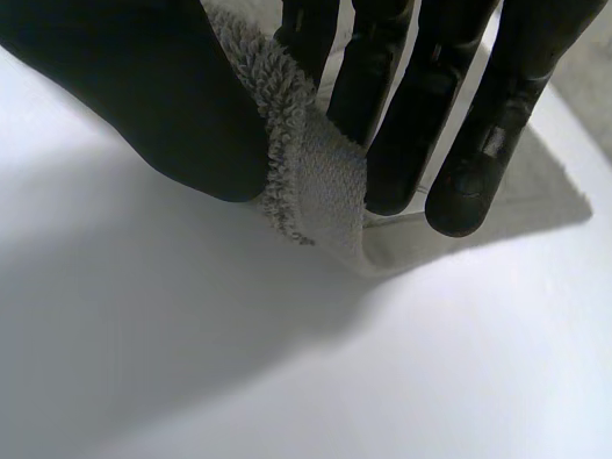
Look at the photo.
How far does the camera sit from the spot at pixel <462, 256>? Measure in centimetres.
That's 34.7 cm.
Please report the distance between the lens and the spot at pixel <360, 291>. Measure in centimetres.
Approximately 29.3 cm.
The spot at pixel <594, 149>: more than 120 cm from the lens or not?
Nope
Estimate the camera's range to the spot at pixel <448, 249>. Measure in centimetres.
The spot at pixel <448, 249> sits about 34.0 cm away.
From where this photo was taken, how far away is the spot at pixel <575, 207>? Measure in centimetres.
44.5 cm, roughly.
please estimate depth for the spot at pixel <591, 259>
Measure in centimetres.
Roughly 41.6 cm from the viewpoint.
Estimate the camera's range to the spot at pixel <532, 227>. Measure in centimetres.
Maybe 39.8 cm.
